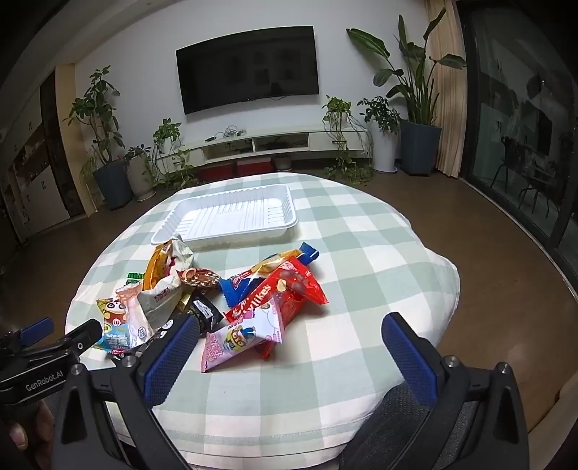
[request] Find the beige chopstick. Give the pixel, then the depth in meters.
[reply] no beige chopstick visible
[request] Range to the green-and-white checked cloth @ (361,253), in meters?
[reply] approx. 0.333 m
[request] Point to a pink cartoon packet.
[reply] (240,338)
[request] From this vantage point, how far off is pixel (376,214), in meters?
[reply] approx. 0.432 m
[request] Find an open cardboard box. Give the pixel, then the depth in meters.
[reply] not found
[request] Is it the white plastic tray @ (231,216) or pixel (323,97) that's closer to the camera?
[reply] the white plastic tray @ (231,216)
